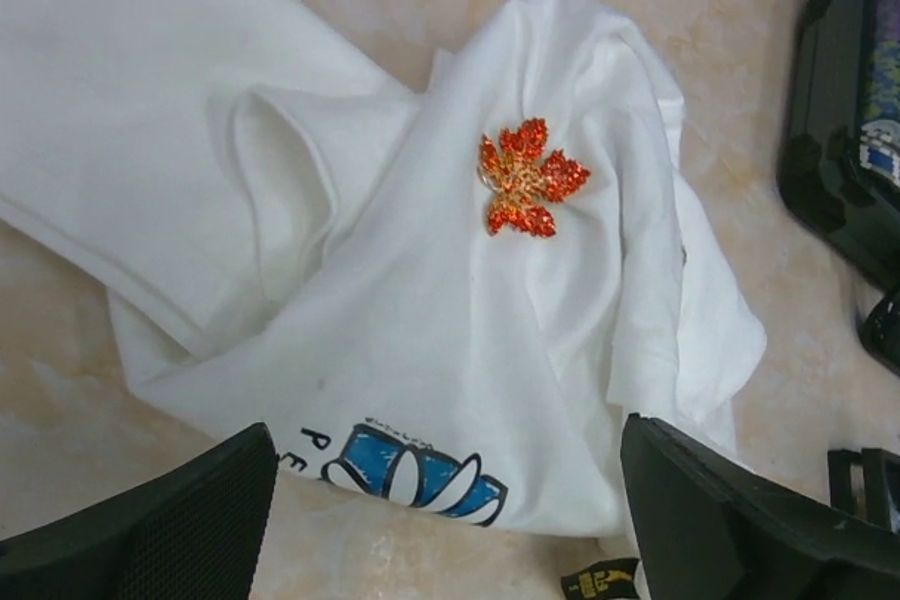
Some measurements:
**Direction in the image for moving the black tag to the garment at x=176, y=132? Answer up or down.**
up

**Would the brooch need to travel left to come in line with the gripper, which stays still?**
yes

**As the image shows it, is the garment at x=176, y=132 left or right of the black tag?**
left

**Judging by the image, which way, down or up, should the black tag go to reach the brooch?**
up

